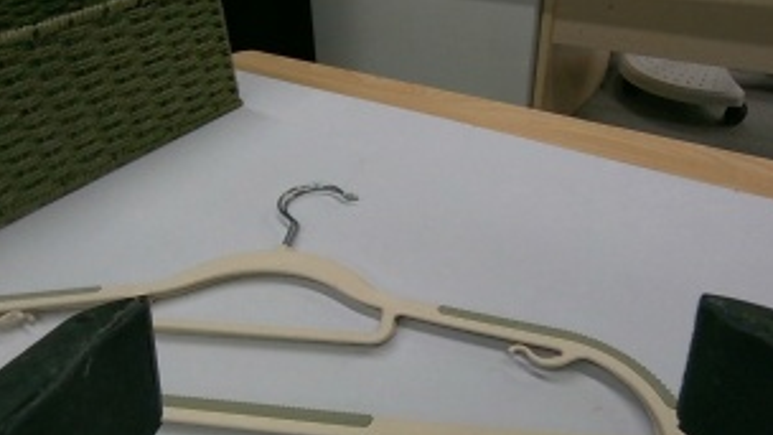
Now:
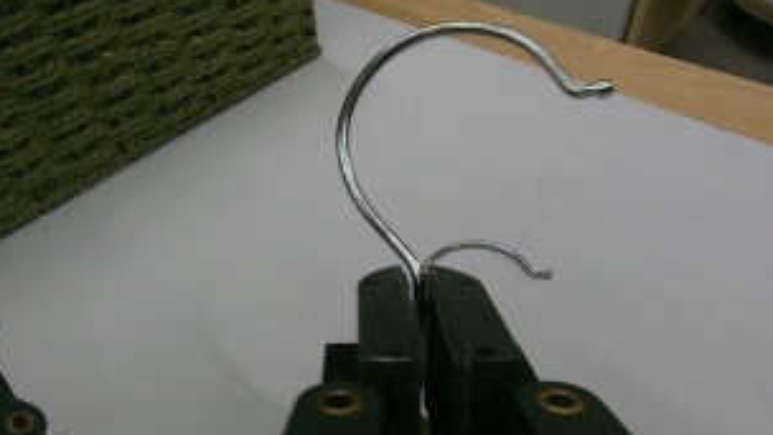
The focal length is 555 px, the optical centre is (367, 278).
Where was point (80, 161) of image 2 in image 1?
[89, 162]
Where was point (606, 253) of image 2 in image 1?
[390, 186]
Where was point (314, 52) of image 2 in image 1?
[237, 102]
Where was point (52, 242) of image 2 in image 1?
[72, 206]
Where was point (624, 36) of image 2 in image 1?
[530, 103]
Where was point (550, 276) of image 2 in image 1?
[357, 198]
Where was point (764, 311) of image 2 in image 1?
[465, 203]
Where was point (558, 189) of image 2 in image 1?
[372, 161]
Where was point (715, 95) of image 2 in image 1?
[491, 114]
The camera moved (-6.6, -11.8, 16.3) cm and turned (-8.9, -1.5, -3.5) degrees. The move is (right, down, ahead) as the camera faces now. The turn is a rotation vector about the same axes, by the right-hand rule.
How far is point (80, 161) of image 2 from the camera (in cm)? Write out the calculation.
In image 1: (89, 162)
Lens distortion: small
Corrected for the turn = (89, 162) rotated by (8.9, 1.5, 3.5) degrees = (105, 53)
Disparity in y = 53 - 161 = -108 px
Pixels from centre = 53 - 278 = -225 px
Depth = (focal length * move down - pixels from centre * move ahead) / disparity = (555 * (-11.8) - (-225) * 16.3) / (-108) = (-6549 - (-3667.5)) / (-108) = -2881.5 / (-108) = 26.7 cm
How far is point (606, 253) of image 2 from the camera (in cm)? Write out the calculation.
In image 1: (390, 186)
Lens distortion: small
Corrected for the turn = (390, 186) rotated by (8.9, 1.5, 3.5) degrees = (414, 96)
Disparity in x = 414 - 606 = -192 px
Pixels from centre = 414 - 367 = 47 px
Depth = (focal length * move right - pixels from centre * move ahead) / disparity = (555 * (-6.6) - 47 * 16.3) / (-192) = (-3663 - 766.1) / (-192) = -4429.1 / (-192) = 23.1 cm
